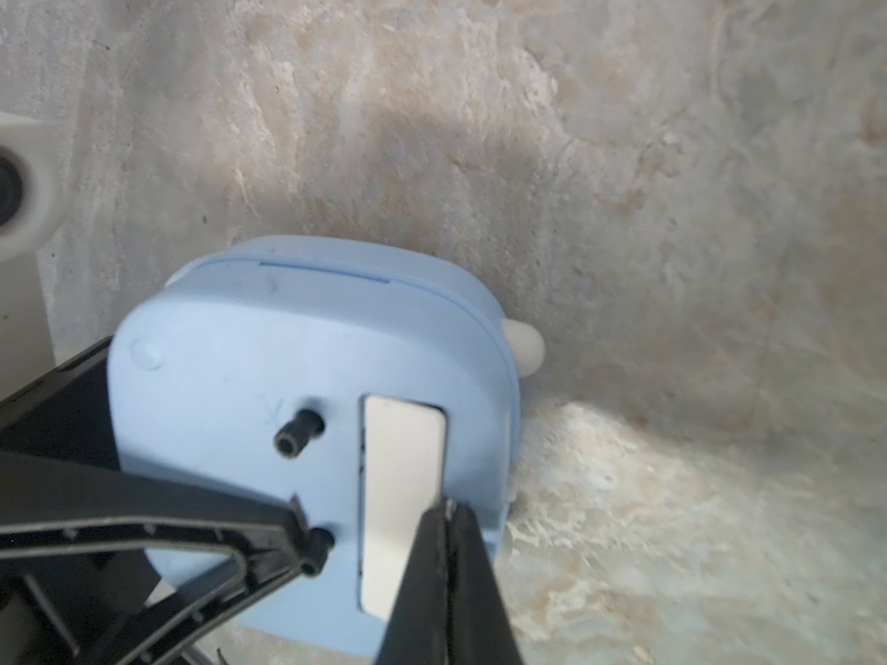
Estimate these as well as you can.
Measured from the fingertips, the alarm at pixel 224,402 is 54 mm away.
